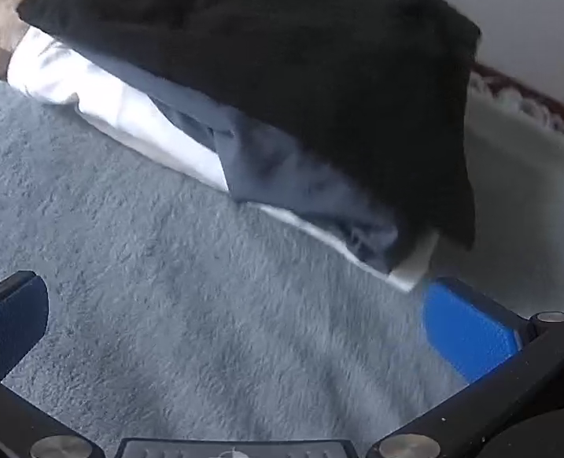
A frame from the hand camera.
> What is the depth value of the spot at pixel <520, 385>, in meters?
~0.077 meters
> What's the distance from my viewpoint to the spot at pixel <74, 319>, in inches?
~11.3 inches
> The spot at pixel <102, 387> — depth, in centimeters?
~27.3 centimeters
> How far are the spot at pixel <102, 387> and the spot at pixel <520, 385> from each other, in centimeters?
~23.6 centimeters
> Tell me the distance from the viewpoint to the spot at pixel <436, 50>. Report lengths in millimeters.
~398 millimeters
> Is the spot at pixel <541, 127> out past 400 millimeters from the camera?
Yes
